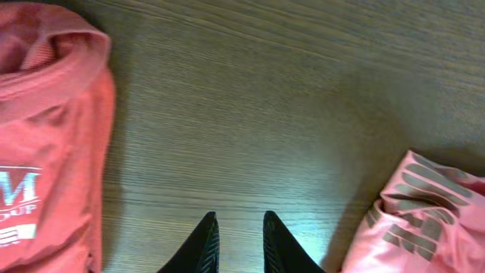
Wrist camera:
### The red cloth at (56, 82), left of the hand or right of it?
Left, that's it.

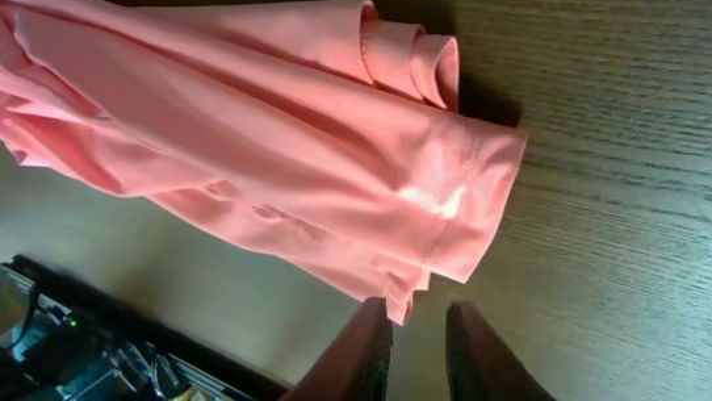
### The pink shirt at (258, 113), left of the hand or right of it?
Left, that's it.

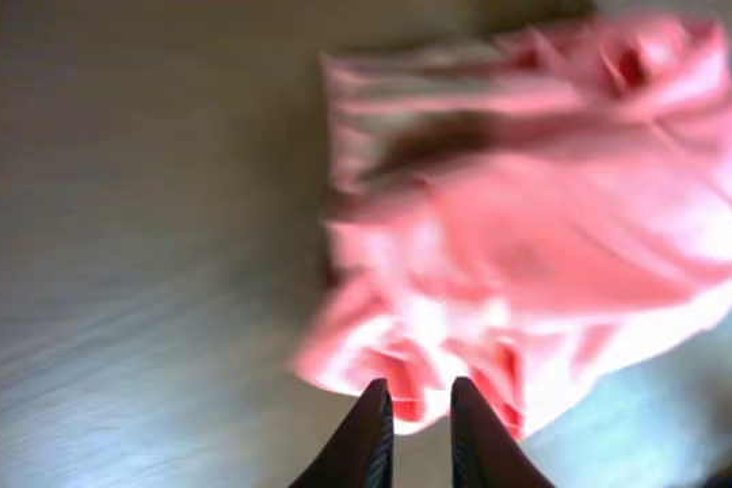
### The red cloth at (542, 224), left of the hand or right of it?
Right, that's it.

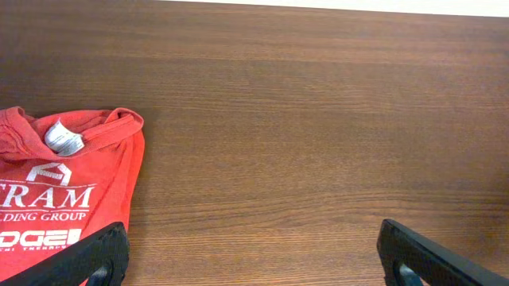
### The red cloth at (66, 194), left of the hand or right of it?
Left, that's it.

